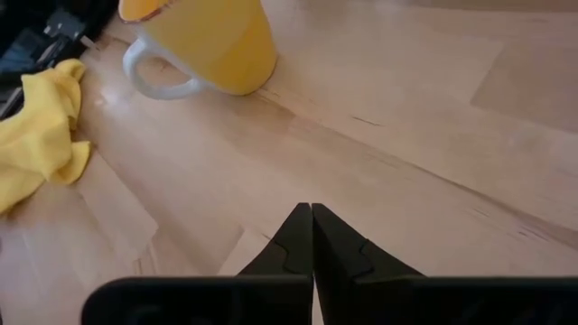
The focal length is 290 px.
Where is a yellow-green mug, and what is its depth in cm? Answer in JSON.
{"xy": [208, 34], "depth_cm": 19.4}
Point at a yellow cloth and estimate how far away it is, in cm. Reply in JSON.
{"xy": [41, 156], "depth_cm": 33.1}
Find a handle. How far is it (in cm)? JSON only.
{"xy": [165, 93], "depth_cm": 24.5}
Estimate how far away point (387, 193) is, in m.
0.174
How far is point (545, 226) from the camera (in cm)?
13.5
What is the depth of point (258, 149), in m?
0.234
